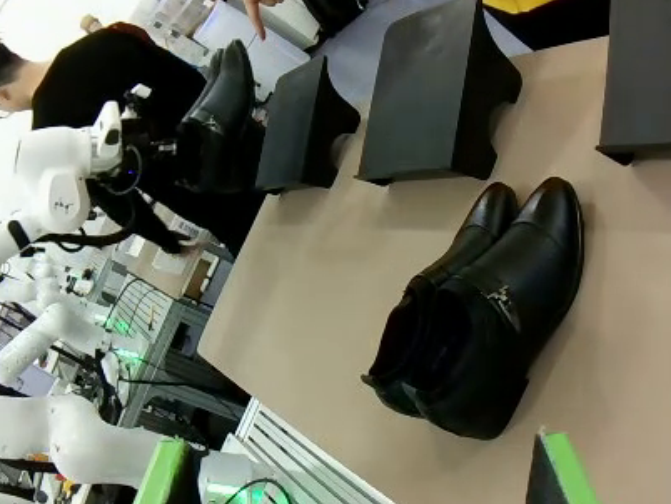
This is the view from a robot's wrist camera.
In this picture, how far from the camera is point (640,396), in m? Maybe 0.43 m.
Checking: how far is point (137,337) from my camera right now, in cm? Depth: 234 cm.
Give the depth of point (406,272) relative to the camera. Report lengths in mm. Somewhere near 774 mm.
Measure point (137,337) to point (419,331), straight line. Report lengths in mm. Just about 2018 mm.
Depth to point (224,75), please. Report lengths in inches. It's 40 in away.
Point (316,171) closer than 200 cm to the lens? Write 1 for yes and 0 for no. 1
